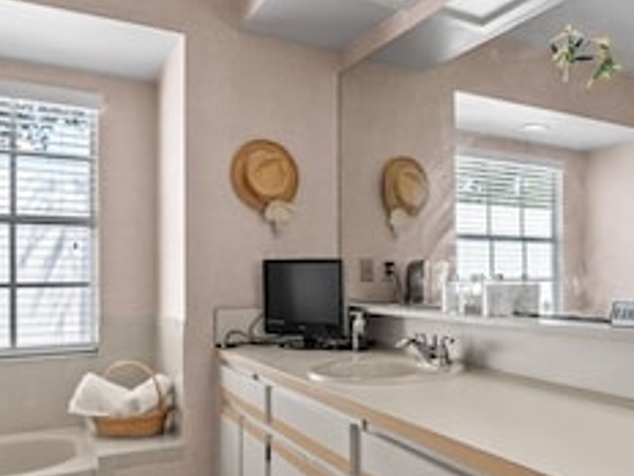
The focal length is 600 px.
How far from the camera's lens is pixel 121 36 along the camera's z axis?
3.11 metres

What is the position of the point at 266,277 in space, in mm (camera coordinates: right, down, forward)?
(-182, 212, 3029)

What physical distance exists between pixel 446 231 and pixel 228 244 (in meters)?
1.14

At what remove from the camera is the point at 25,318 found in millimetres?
3541

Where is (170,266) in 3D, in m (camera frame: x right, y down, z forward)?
(-0.65, 0.17, 3.24)

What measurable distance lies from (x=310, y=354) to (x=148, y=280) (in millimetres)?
1392

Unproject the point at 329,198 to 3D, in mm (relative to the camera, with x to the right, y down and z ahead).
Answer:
(123, -182, 3146)

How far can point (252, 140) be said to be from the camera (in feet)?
10.0

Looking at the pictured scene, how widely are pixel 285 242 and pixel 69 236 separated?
124 centimetres

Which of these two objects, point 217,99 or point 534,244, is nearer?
point 534,244

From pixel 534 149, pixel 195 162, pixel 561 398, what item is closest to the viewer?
pixel 561 398

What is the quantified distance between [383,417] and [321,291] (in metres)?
1.32

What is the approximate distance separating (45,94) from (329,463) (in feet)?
8.75

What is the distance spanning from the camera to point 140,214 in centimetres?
368

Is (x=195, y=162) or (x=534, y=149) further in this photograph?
(x=195, y=162)

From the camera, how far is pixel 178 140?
308cm

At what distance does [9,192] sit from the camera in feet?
11.7

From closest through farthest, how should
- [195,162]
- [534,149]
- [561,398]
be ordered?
[561,398] → [534,149] → [195,162]

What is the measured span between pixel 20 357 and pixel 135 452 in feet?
3.19

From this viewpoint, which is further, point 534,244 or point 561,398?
point 534,244

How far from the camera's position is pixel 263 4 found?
8.99 ft

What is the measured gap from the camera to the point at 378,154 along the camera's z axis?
2887 mm

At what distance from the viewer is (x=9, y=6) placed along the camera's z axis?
2.88 meters
